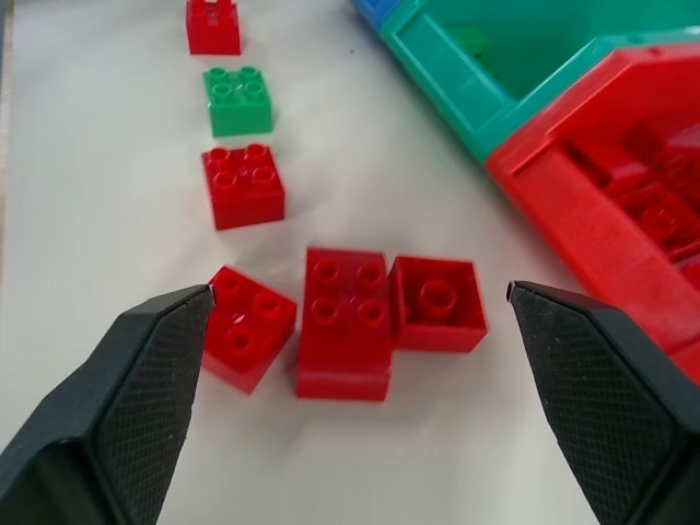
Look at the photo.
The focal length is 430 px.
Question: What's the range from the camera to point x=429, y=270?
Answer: ~0.171 m

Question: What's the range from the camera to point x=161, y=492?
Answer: ~0.073 m

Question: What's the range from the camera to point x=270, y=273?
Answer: ~0.191 m

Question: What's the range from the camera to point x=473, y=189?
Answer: ~0.235 m

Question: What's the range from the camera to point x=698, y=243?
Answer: ~0.192 m

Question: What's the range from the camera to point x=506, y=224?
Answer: ~0.220 m

